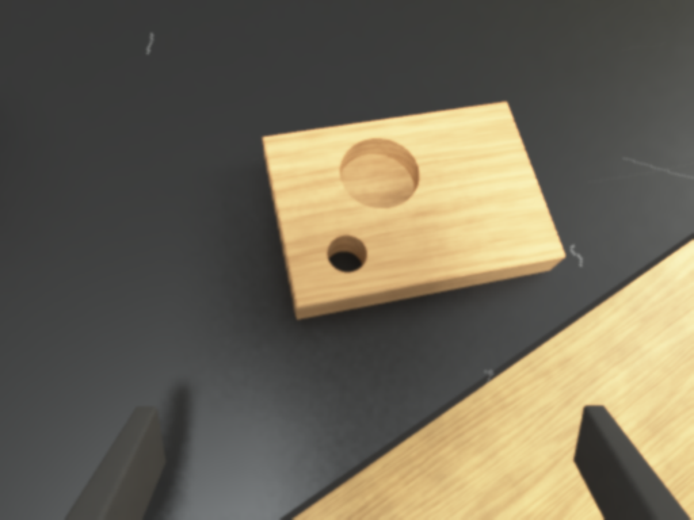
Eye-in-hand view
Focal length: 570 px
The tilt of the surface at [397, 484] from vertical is 90°.
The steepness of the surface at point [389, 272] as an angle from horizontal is 0°.
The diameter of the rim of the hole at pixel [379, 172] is 0.9 in.
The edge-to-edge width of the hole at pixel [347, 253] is 0.4 in.
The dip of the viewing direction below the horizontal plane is 68°.
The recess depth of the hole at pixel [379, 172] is 0.4 in.
